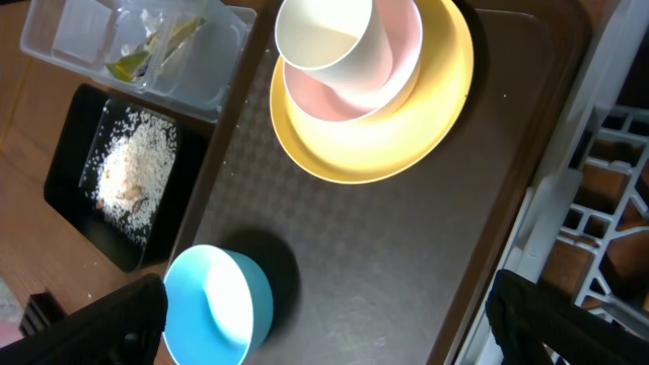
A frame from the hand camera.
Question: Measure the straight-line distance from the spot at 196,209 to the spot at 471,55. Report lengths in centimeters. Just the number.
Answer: 31.7

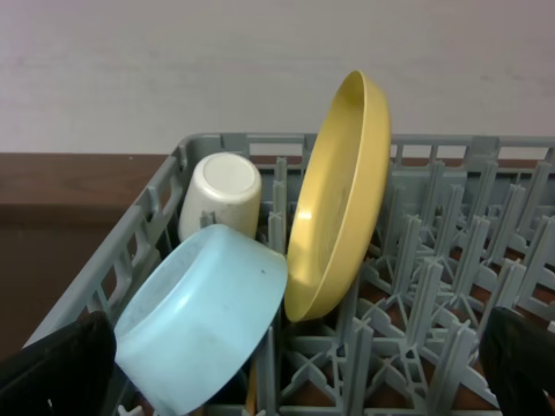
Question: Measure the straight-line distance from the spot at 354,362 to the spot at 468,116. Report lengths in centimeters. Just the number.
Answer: 49.8

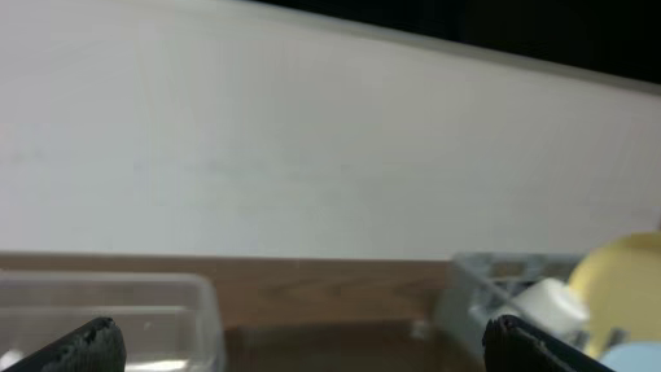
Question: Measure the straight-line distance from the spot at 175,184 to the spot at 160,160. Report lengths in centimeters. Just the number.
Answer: 4.1

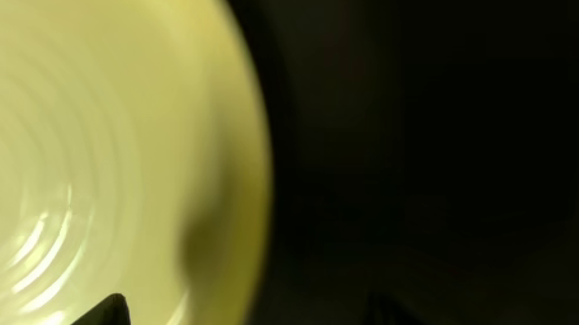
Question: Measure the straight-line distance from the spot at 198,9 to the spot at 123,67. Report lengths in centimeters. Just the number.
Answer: 2.7

